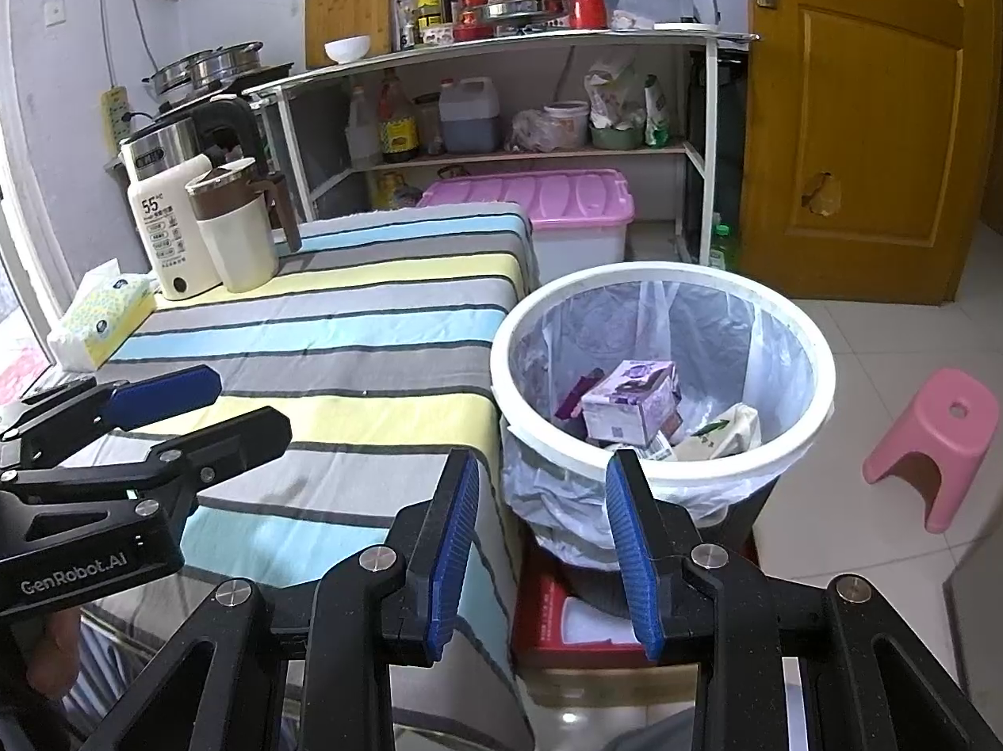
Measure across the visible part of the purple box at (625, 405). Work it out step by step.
Real size ≈ 7.8 cm
Opposite edges: (579, 405), (677, 405)
Size in the image = 677 − 579 = 98 px
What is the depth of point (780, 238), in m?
1.19
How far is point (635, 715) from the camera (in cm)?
51.7
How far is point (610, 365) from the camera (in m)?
0.45
